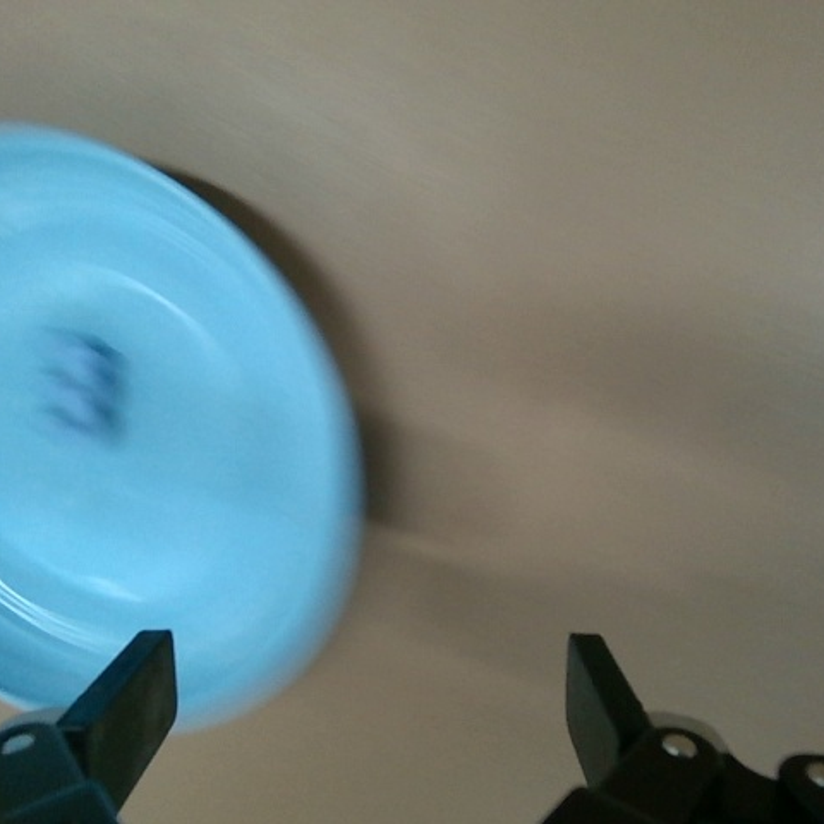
| the blue plate near (107,438) in-plane gripper correction | 3.6 inches left, then 2.0 inches up. |
| the blue plate near (107,438) forward distance from tips along the gripper's axis | 2.5 inches. |
